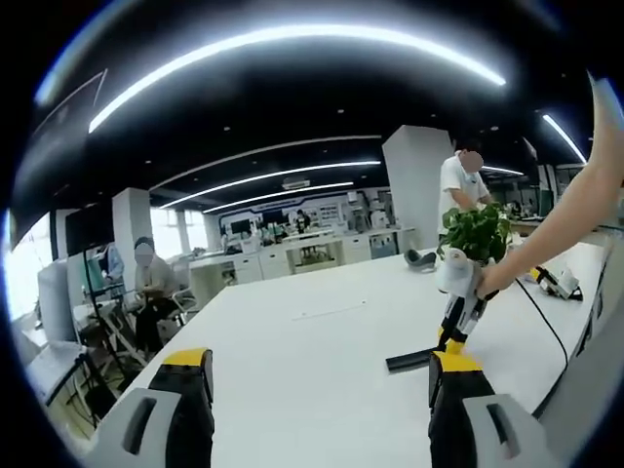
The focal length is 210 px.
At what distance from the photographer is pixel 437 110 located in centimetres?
213.5

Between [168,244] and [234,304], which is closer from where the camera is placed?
[234,304]

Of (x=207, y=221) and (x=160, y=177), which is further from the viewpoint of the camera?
(x=207, y=221)

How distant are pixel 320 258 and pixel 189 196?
3470 millimetres

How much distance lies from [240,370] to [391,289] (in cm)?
59.1

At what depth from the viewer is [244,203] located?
16.182ft

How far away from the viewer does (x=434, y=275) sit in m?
0.780

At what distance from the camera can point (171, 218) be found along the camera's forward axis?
4168 mm

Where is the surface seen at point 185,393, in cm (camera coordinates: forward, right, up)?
(5.7, -5.8, -5.9)

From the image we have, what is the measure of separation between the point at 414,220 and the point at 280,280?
257.0cm

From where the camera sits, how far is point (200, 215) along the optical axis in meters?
4.822

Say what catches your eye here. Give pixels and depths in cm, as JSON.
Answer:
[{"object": "remote", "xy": [409, 358], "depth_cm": 34.1}, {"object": "plant", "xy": [478, 232], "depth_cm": 62.6}, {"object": "white table", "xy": [293, 341], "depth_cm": 50.3}]

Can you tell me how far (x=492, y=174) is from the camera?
352.6cm

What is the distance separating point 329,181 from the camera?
15.512ft

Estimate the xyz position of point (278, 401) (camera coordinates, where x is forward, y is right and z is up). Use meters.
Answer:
(0.293, -0.081, -0.267)

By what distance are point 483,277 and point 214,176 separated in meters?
4.665

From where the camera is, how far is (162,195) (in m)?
3.739

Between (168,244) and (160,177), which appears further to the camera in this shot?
(168,244)
